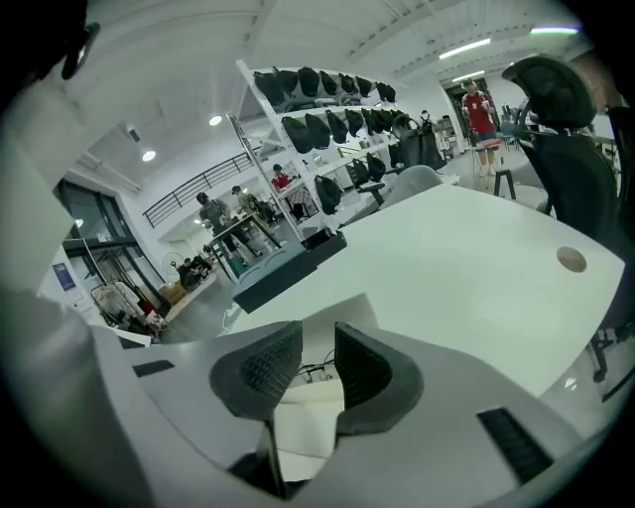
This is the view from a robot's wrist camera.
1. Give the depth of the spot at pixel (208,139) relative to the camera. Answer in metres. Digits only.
4.091
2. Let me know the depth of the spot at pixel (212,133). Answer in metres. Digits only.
4.104
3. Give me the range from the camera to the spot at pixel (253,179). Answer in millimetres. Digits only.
5617
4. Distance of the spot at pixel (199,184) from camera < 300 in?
Yes
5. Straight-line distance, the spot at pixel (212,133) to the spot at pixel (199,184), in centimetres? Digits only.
200.9
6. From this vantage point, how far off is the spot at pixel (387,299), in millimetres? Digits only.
225
